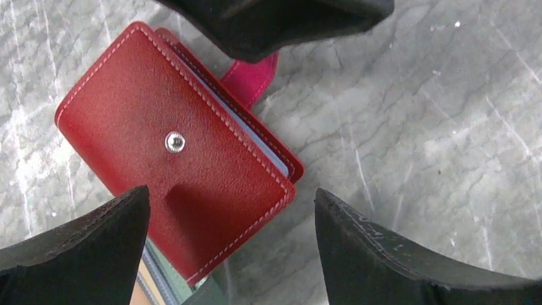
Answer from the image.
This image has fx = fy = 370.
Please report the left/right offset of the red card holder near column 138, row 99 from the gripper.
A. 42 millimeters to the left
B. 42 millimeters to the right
A
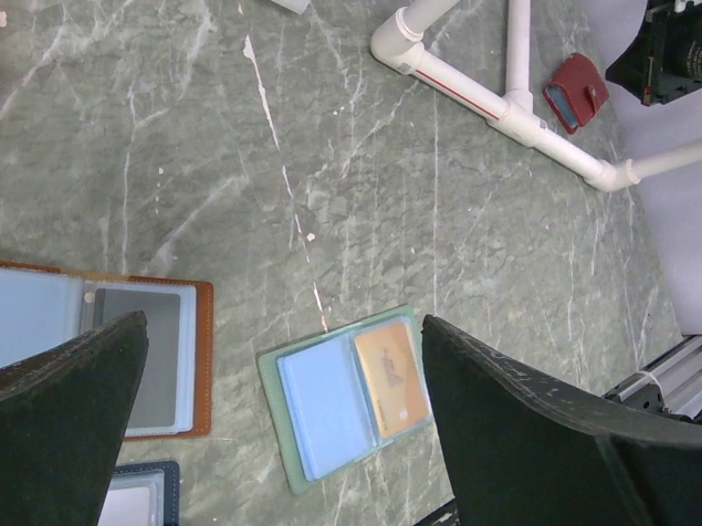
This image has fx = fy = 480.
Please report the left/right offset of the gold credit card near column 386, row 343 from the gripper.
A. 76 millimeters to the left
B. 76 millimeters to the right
B
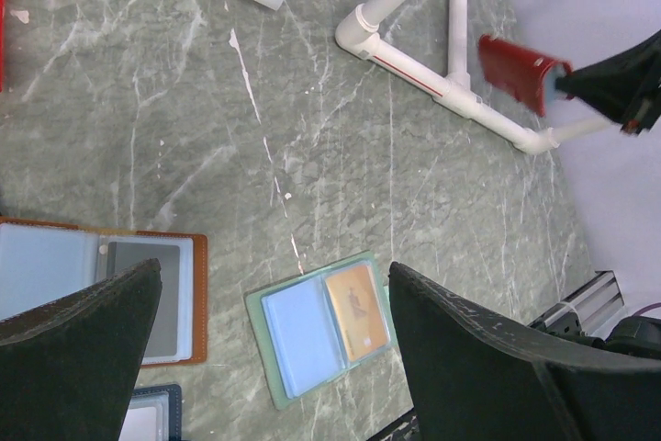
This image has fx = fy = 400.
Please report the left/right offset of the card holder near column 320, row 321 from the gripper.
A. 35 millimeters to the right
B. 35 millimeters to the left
A
